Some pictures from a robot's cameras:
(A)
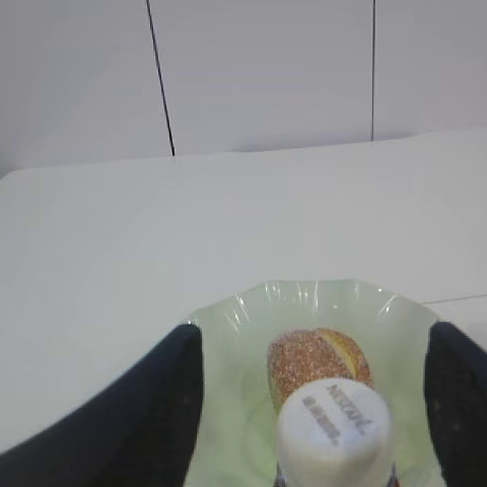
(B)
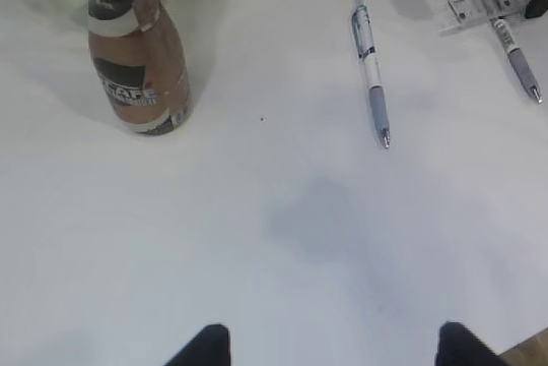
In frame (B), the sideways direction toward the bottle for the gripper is left.
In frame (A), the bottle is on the right.
